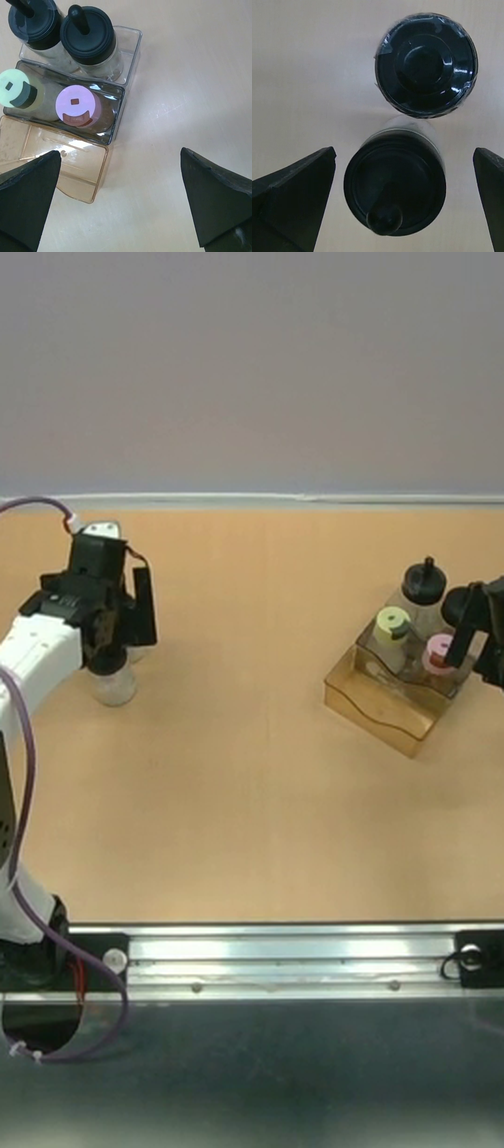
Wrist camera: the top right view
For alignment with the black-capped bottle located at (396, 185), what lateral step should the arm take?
Left by 0.4 cm.

